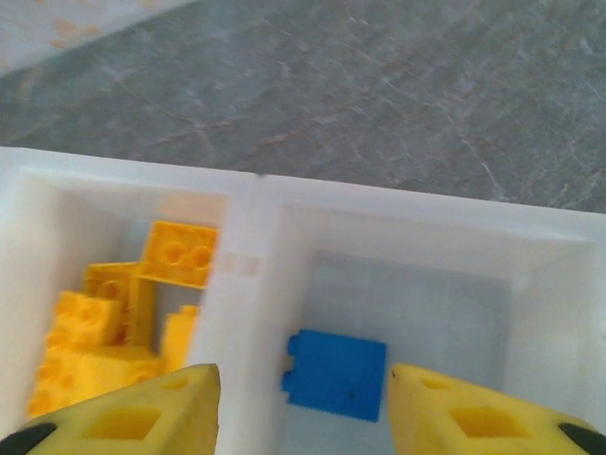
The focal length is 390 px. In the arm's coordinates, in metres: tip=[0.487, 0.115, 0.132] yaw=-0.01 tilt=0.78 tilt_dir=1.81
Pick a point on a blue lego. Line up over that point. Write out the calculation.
Blue lego: at (334, 375)
Where the gripper would land: (346, 370)
Offset right in the picture: about -0.005 m
Offset up in the picture: about -0.002 m
Picture right, in the arm's axes = (cos(yaw), sin(yaw)) = (cos(-0.01), sin(-0.01)) = (1.000, -0.010)
Picture up, in the arm's axes = (-sin(yaw), cos(yaw)) = (0.010, 1.000)
Move = offset right * picture right + offset up * picture up = -0.005 * (1.000, -0.010) + (-0.002) * (0.010, 1.000) = (-0.005, -0.002) m
New position = tip + move = (0.487, 0.115) + (-0.005, -0.002) = (0.482, 0.113) m
Length of the move = sqrt((-0.005)^2 + (-0.002)^2) = 0.005 m
Lined up before the move (within 0.02 m)? 0.005 < 0.02, so yes
